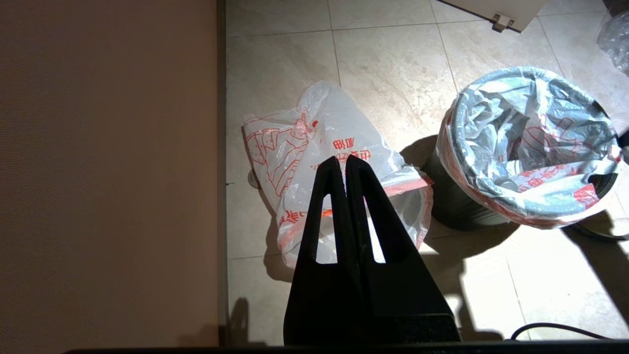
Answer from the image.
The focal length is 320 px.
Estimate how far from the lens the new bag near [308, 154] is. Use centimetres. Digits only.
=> 57.5
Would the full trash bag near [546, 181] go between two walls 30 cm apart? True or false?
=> True
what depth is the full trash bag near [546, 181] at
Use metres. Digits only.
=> 0.452
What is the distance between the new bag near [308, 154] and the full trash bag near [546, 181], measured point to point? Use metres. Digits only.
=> 0.367
